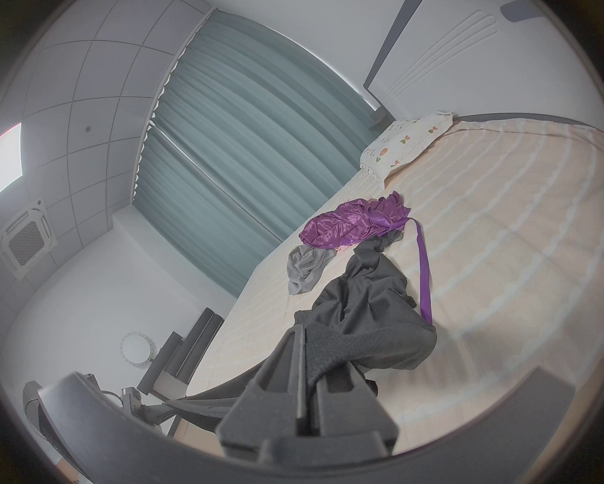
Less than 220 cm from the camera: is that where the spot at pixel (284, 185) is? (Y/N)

Y.

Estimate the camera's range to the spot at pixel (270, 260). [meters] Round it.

1.54 m.

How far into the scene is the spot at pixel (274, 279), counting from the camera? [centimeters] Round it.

100 cm.

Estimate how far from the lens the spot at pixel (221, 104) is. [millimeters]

1339 mm.

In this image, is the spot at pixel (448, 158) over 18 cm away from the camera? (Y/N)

Y.

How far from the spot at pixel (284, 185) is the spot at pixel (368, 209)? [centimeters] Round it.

139 cm.

